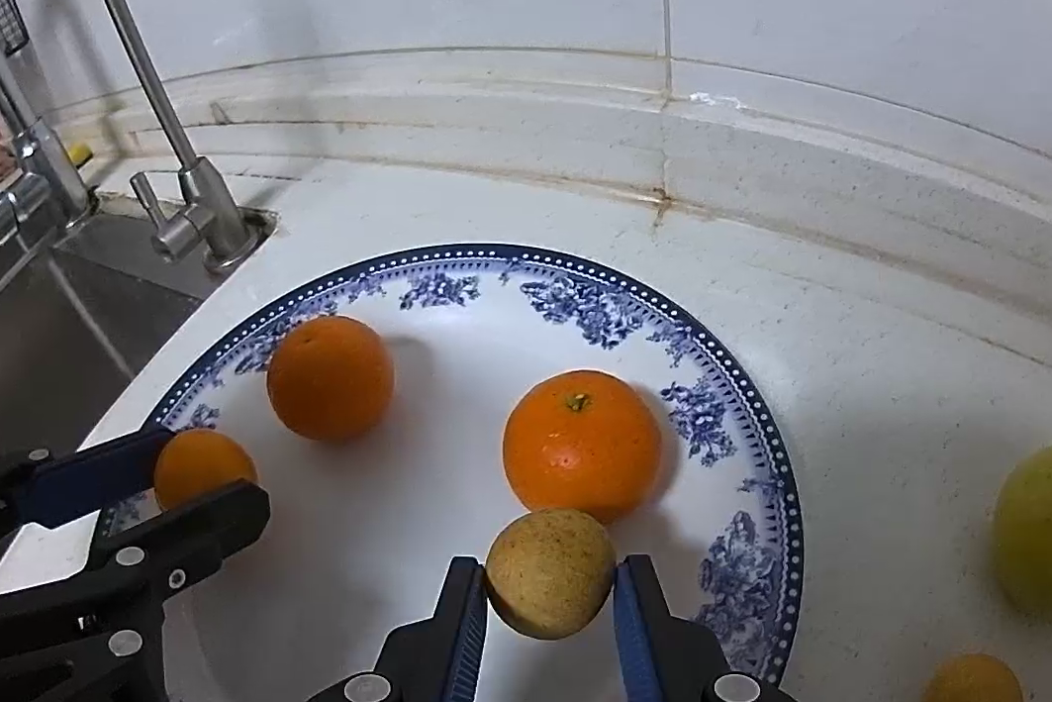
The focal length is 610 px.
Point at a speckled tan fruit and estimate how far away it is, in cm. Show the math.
Location: (550, 571)
Edges: (551, 510), (551, 640)
Size in pixels = 640 − 510 = 130 px
True size ≈ 2.6 cm
Depth = focal length × true size / size in pixels = 610 × 2.6 / 130 = 12.2 cm
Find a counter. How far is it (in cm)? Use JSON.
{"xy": [886, 362], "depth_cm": 18.6}
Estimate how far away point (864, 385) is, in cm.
18.2
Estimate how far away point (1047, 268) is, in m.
0.175
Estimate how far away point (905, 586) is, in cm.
14.1
